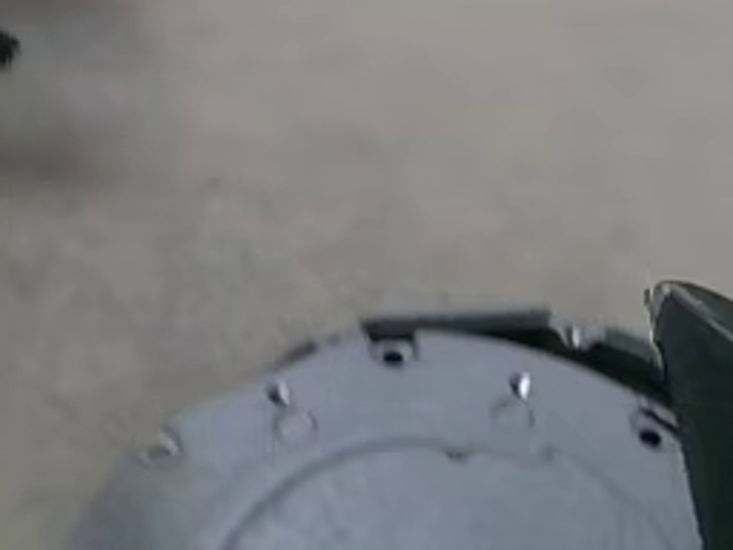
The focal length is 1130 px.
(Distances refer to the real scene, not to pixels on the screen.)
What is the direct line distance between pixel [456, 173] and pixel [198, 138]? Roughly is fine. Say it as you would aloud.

Five centimetres

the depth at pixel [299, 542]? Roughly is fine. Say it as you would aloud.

Twelve centimetres

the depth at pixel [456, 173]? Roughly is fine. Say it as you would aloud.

Twenty centimetres

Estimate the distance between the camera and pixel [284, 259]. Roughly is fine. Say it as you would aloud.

Nineteen centimetres

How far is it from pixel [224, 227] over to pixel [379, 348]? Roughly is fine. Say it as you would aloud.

Six centimetres

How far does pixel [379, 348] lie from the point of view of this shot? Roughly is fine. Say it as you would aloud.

Fourteen centimetres

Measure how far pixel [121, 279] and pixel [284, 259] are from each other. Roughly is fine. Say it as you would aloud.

Three centimetres

